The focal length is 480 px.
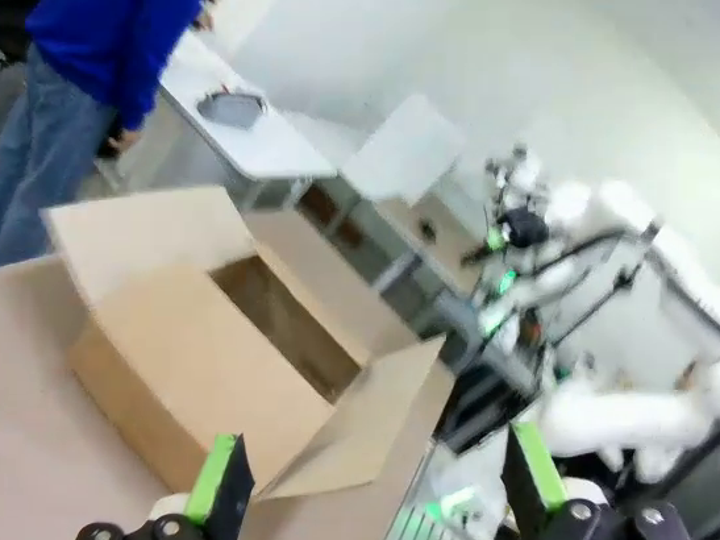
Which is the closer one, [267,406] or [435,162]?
[267,406]

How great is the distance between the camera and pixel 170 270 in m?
0.49

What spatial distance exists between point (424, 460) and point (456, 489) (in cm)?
10.8

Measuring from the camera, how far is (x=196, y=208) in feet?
2.17

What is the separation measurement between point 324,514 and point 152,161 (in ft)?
6.61

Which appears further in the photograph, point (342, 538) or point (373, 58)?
point (373, 58)

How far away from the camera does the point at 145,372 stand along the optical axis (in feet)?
1.39

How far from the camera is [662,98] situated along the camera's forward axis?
2.60m

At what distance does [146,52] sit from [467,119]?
265.4 centimetres

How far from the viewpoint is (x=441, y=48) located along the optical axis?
310.1cm

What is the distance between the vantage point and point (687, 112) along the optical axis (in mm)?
2545

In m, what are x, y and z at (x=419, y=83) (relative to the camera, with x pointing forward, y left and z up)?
(3.212, -0.426, 1.324)

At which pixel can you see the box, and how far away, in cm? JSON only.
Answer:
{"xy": [221, 349], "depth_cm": 46.8}

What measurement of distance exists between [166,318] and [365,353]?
30.9cm

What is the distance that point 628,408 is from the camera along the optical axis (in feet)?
2.48

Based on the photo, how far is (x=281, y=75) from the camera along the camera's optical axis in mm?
2280

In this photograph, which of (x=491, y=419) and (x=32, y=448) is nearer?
(x=32, y=448)

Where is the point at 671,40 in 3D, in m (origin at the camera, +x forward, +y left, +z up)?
(2.474, -2.108, 1.566)
